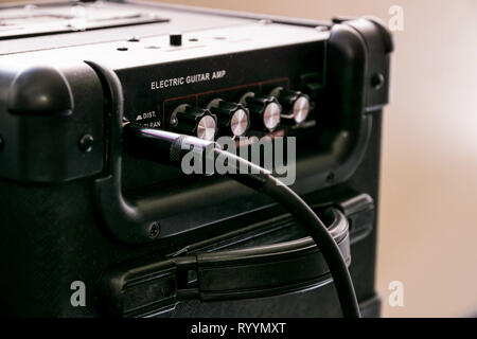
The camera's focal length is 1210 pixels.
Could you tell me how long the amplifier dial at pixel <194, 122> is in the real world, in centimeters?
2.7 cm
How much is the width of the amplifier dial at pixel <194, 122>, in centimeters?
1.5 cm
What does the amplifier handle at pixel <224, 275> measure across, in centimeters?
2.7 cm
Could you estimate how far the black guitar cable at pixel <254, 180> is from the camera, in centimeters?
62.3 cm
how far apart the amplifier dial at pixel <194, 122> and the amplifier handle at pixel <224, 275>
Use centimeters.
8.7 cm
